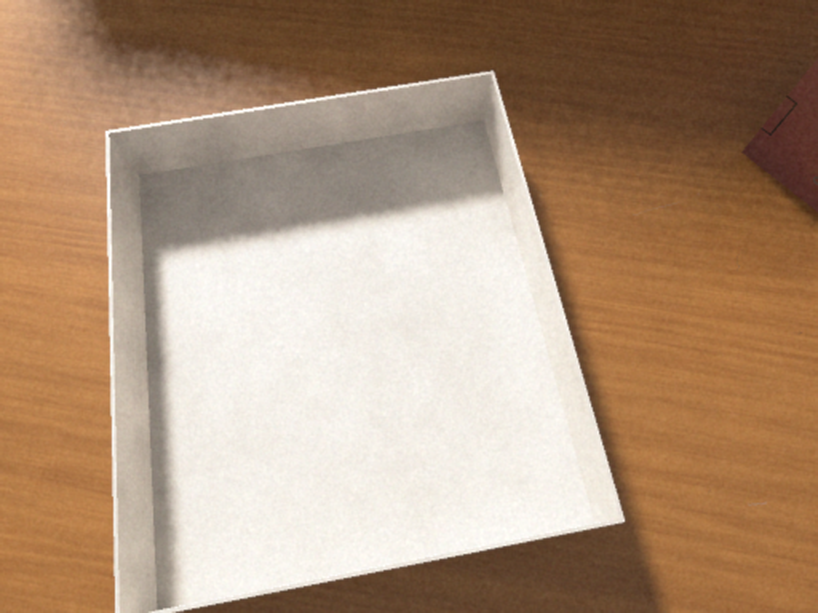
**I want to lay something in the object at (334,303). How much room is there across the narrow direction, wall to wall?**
9.6 inches

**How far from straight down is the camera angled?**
21°

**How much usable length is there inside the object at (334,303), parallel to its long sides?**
10.9 inches

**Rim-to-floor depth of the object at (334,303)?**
1.9 inches

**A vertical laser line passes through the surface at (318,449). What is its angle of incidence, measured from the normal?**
0°

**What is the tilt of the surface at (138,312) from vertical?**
2°

